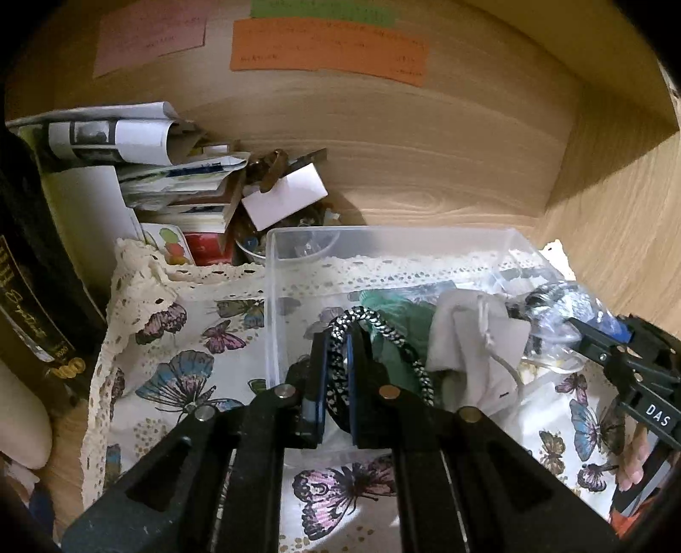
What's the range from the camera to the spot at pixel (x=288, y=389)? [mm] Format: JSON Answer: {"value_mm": 81}
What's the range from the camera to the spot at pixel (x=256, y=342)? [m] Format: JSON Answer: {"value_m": 0.190}
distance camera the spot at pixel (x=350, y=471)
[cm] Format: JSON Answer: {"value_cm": 12.5}
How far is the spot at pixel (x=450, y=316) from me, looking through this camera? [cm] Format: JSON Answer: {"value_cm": 13.2}
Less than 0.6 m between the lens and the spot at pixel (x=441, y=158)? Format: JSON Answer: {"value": true}
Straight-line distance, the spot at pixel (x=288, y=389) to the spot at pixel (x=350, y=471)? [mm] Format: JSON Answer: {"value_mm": 93}
